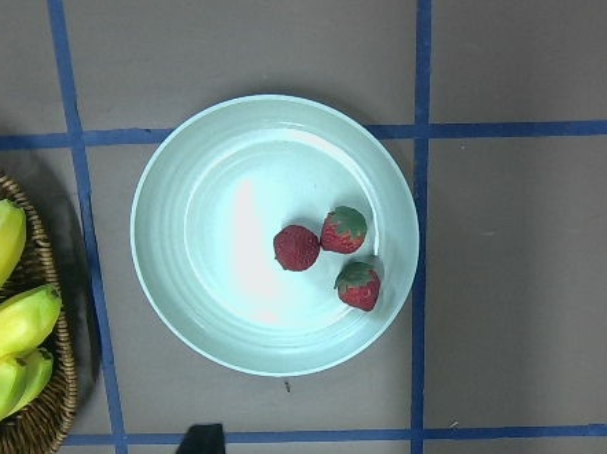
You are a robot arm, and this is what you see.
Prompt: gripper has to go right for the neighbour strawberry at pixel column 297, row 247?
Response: No

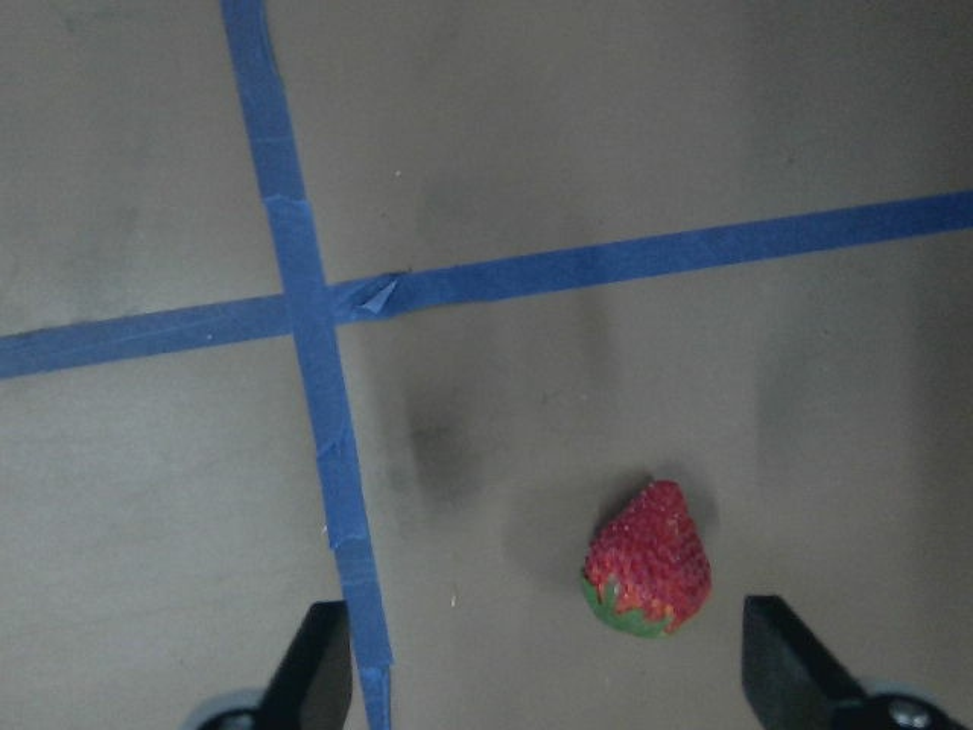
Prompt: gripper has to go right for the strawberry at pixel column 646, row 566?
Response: Yes

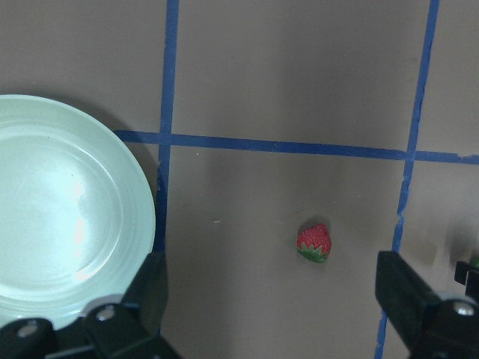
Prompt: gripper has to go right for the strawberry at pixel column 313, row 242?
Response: Yes

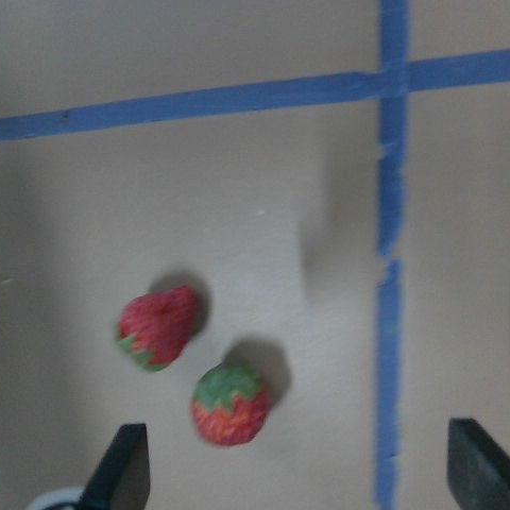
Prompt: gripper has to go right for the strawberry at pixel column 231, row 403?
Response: No

